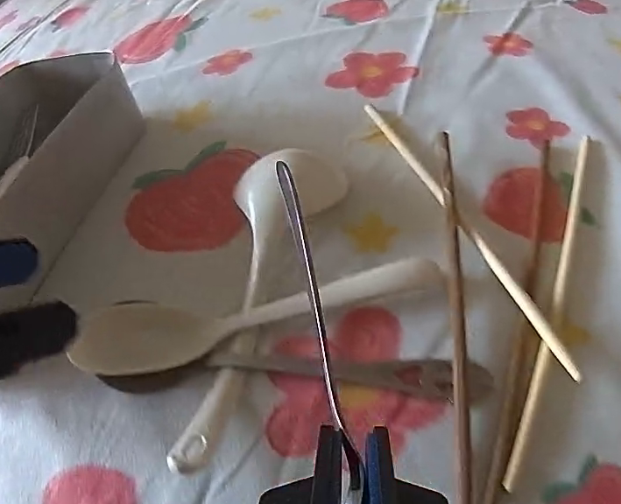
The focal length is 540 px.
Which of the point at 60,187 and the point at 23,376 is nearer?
the point at 23,376

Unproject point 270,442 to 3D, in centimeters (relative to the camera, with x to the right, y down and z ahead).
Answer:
(-1.5, 6.9, 18.7)

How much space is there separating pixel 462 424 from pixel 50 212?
0.741 feet

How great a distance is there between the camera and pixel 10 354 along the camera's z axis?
0.137 meters

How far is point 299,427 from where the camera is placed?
0.189 meters

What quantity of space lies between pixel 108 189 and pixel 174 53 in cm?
15.4

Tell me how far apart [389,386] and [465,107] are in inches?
6.94

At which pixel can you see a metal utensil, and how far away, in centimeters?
(356, 374), 19.8 centimeters

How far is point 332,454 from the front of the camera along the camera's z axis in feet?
0.360

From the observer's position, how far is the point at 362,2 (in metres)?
0.403

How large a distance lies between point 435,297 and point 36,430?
0.599 feet

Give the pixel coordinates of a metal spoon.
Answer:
[308,283]

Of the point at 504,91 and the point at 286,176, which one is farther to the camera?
the point at 504,91

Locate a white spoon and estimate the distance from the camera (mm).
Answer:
[216,414], 198 mm

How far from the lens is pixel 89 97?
27.4 cm

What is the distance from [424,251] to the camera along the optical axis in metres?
0.231

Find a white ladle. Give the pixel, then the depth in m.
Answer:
[318,183], 0.255 m

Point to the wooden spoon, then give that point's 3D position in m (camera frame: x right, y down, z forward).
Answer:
(155, 339), at (-0.064, 0.035, 0.213)

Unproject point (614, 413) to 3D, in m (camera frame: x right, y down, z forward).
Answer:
(0.111, 0.057, 0.168)

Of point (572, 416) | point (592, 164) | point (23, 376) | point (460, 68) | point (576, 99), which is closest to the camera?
point (572, 416)

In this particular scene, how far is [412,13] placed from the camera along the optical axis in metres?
0.378

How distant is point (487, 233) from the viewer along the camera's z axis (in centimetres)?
23.2
